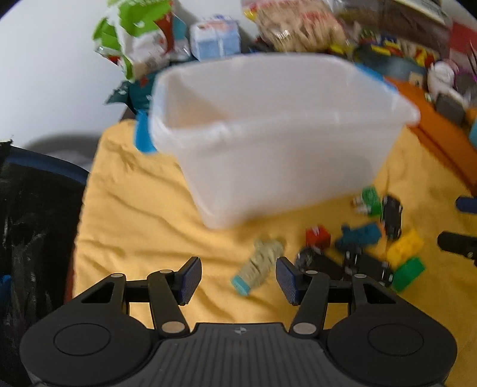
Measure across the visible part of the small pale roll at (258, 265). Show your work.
Physical size: about 2.6 cm
Endpoints: (248, 258), (270, 273)
Size in the image = sqrt((270 - 248)^2 + (273 - 258)^2) = 27 px
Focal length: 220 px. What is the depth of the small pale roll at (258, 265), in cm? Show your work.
Distance from the camera = focal length * physical size / size in the image = 220 * 2.6 / 27 = 21.2 cm
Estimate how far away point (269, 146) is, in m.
0.166
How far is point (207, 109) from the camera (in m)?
0.290
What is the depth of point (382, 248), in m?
0.220
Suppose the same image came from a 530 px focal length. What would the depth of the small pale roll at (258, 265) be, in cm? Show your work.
Distance from the camera = focal length * physical size / size in the image = 530 * 2.6 / 27 = 51.0 cm
